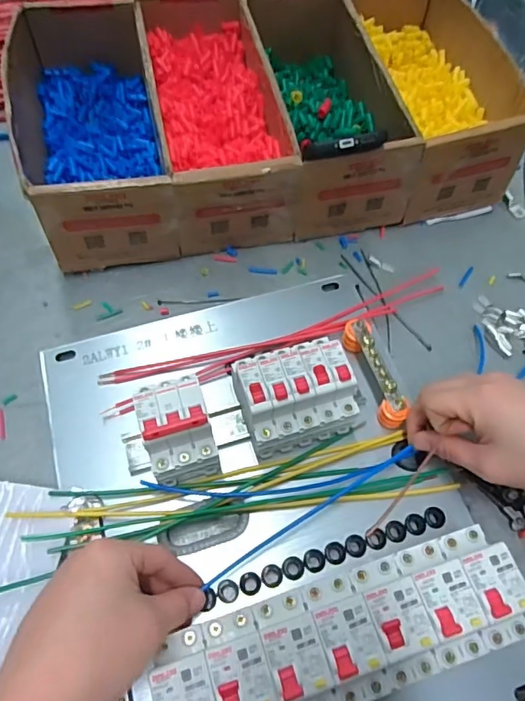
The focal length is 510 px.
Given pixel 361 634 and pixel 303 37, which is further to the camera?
pixel 303 37

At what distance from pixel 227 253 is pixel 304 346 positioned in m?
0.184

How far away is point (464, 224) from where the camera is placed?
0.615 metres

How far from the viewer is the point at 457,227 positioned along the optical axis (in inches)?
24.13

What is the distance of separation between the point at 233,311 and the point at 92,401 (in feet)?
0.542

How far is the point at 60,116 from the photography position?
62.7 cm

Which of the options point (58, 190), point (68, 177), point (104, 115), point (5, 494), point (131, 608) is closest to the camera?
point (131, 608)

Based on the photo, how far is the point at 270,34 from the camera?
0.680 metres

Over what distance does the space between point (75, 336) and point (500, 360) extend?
433 mm

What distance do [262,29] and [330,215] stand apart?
298 millimetres

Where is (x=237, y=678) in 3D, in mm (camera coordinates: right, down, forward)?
(-15, 199, 303)

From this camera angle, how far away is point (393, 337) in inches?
20.81

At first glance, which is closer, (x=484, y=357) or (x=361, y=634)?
(x=361, y=634)

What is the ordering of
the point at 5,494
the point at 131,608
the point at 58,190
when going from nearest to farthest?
1. the point at 131,608
2. the point at 5,494
3. the point at 58,190

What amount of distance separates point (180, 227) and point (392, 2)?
44.6 centimetres

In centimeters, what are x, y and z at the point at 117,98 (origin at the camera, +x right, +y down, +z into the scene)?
(-18.7, -32.5, 66.1)

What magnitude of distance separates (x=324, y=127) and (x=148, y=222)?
0.260 meters

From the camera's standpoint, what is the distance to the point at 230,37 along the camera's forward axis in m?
0.651

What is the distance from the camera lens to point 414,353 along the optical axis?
1.705 ft

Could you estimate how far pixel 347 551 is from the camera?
1.343ft

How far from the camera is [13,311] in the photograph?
0.534m

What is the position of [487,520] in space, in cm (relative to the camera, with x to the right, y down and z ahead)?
(19.5, 14.7, 43.5)

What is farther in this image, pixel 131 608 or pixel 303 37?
pixel 303 37
